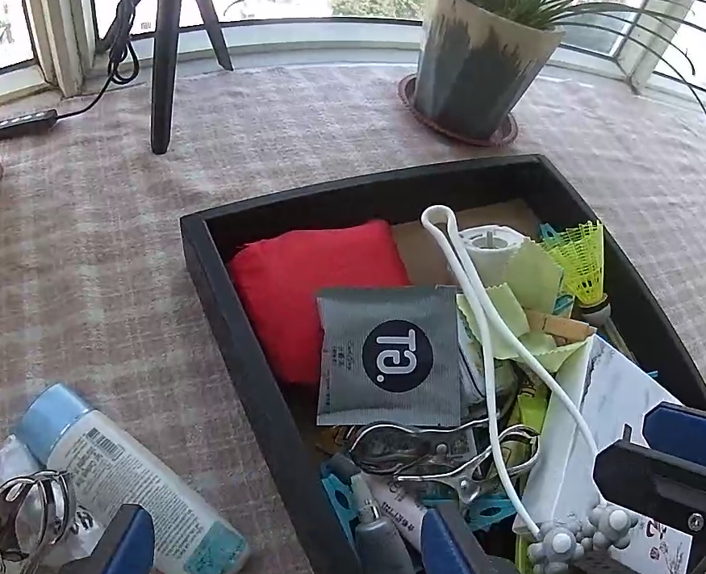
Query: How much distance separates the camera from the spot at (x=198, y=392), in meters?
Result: 0.263 m
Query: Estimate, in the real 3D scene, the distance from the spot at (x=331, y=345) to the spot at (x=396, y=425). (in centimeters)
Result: 5.2 cm
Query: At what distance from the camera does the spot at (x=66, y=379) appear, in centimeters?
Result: 24.6 cm
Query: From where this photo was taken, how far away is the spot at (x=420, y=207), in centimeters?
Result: 37.2 cm
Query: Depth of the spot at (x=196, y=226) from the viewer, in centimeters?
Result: 27.5 cm
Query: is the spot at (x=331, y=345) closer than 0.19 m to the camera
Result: no
